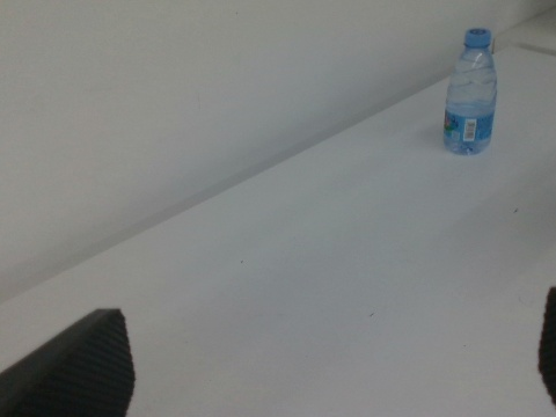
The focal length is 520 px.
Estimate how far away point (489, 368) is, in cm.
46.6
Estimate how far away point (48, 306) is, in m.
0.585
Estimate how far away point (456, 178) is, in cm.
68.2
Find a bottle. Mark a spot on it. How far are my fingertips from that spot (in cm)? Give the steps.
Where the fingertips would meet: pixel (336, 337), depth ≈ 11.9 cm
Bottle: pixel (472, 90), depth ≈ 69.2 cm
Ahead = object depth − fingertip depth = 69.2 − 11.9 = 57.3 cm
Right of the fingertips ≈ 19.7 cm
Down from the fingertips ≈ -18.7 cm
Total distance = √(ahead² + right² + down²) = √(57.3² + 19.7² + (-18.7)²) = 63.4 cm
